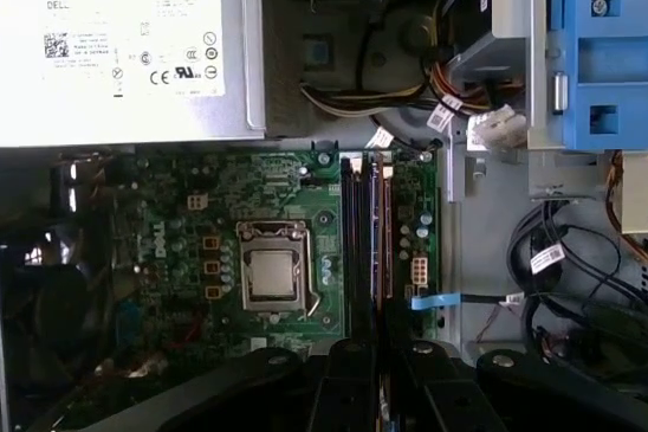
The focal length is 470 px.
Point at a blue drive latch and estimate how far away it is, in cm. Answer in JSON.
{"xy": [615, 7], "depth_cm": 17.3}
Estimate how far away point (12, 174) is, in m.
0.240
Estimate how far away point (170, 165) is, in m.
0.338
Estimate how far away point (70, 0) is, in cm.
19.0
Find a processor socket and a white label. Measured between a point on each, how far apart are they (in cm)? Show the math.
Processor socket: pixel (276, 247), depth: about 33.6 cm
White label: pixel (549, 256), depth: about 30.8 cm
Gap across the image: about 18.4 cm
Depth gap = 33.6 - 30.8 = 2.8 cm
Total distance = sqrt(gap across the image^2 + depth gap^2) = sqrt(18.4^2 + 2.8^2) = 18.6 cm
